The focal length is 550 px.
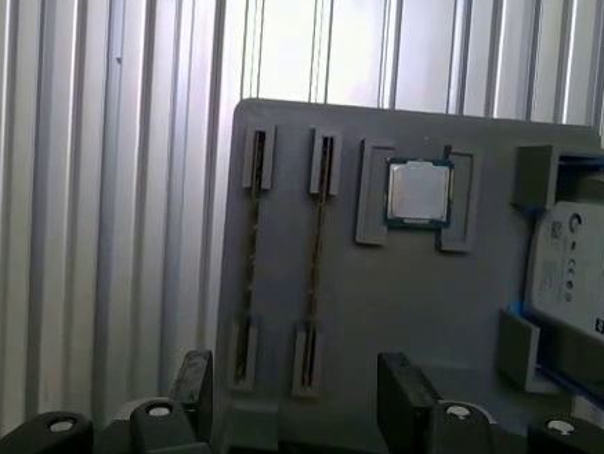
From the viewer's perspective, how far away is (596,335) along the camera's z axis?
254mm

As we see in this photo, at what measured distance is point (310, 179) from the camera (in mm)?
305

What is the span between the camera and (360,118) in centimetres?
30.4

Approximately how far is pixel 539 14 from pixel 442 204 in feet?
0.399

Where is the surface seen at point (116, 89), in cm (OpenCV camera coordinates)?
(-10.6, -7.9, 30.2)

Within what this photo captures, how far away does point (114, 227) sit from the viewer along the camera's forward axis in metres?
0.310

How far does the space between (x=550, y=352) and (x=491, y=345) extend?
0.038m

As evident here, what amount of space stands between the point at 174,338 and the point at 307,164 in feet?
0.419

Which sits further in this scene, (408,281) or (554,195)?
(408,281)

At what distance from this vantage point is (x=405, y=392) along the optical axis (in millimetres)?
124

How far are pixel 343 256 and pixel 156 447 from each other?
22.7 centimetres

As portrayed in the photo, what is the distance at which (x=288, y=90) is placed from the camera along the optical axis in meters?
0.307

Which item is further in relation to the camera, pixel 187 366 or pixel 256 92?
pixel 256 92

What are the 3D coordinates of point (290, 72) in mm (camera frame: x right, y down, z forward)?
(-6, -87, 306)

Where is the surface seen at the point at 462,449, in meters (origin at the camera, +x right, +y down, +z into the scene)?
(0.026, 0.037, 0.095)

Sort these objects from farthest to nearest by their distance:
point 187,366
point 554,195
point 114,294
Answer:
point 114,294
point 554,195
point 187,366

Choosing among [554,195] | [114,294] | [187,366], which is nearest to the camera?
[187,366]

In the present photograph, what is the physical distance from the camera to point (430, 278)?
0.317 meters

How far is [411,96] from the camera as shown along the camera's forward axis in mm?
311

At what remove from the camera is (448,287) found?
318 mm

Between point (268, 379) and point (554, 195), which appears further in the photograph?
point (268, 379)

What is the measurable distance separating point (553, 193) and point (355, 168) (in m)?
0.099

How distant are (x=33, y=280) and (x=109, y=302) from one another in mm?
47
